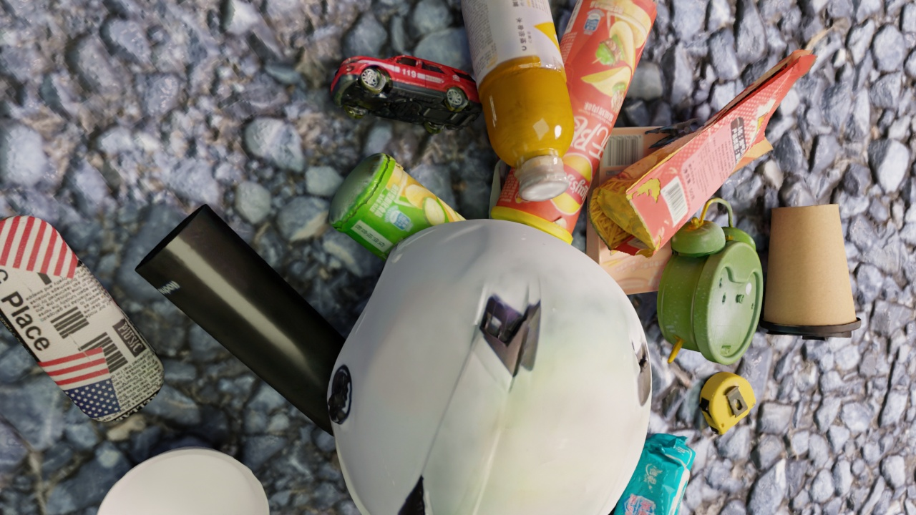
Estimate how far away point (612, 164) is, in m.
0.606
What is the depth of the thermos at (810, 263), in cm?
67.4
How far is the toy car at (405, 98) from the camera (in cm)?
51.6
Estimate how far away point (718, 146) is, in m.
0.532
